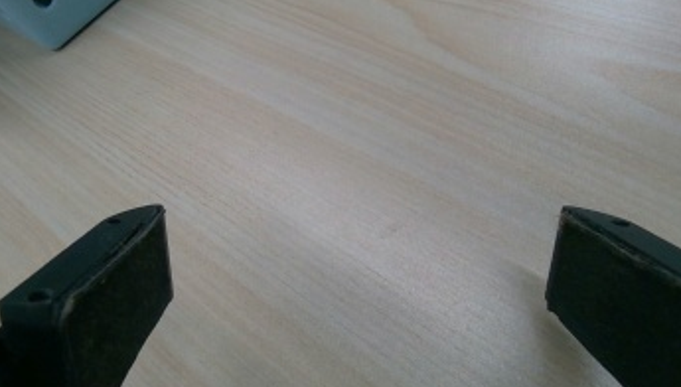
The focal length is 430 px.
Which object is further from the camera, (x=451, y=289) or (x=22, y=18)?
(x=22, y=18)

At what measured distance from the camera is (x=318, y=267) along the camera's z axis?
0.407 ft

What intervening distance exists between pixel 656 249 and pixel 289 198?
0.09 meters

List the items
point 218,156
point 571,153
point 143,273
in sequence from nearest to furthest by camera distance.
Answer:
point 143,273 < point 571,153 < point 218,156

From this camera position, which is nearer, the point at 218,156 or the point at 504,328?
the point at 504,328

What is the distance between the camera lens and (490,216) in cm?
12.4

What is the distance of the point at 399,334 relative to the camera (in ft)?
0.37

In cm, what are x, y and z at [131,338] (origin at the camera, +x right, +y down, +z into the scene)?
(-3.8, 2.6, 7.5)

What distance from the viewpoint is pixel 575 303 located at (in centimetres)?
8.6

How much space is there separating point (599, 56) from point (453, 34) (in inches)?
1.88

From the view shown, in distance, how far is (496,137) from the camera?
13.6 cm

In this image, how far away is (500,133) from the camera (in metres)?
0.14

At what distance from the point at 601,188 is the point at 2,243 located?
197 millimetres

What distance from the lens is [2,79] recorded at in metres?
0.19

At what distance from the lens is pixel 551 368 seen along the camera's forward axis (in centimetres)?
10.3

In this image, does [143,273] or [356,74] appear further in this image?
[356,74]

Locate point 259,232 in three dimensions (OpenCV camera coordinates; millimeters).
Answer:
(-25, 12, 133)

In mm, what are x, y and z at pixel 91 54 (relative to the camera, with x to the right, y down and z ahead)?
(-115, -65, 191)

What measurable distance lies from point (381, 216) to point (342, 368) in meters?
0.04

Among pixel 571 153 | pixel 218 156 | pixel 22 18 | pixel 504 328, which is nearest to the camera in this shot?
pixel 504 328

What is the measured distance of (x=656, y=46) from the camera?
5.62 inches

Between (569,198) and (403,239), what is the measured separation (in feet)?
0.15

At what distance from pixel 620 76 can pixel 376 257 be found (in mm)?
97
